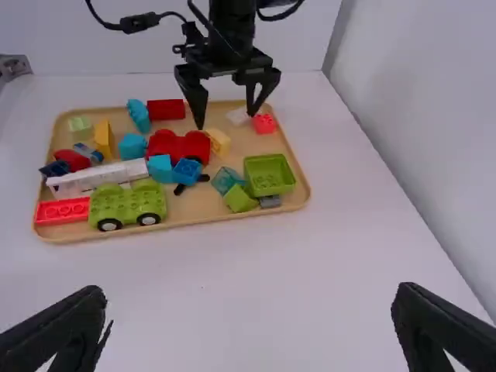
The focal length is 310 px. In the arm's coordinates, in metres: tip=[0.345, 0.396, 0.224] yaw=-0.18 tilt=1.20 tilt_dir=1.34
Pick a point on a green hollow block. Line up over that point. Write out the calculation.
Green hollow block: at (268, 174)
Going straight down, the gripper lands: below the picture
Offset right in the picture ~ 0.053 m
Offset up in the picture ~ 0.277 m
Picture right, in the arm's axes = (cos(yaw), sin(yaw)) = (cos(-0.18), sin(-0.18)) = (0.984, -0.179)
Picture up, in the arm's axes = (-sin(yaw), cos(yaw)) = (0.179, 0.984)
Move = offset right * picture right + offset up * picture up = 0.053 * (0.984, -0.179) + 0.277 * (0.179, 0.984) = (0.102, 0.263) m
New position = tip + move = (0.345, 0.396) + (0.102, 0.263) = (0.447, 0.659) m
Length of the move = sqrt(0.102**2 + 0.263**2) = 0.282 m
Lined up before the move (within 0.02 m)? 0.282 >= 0.02, so no
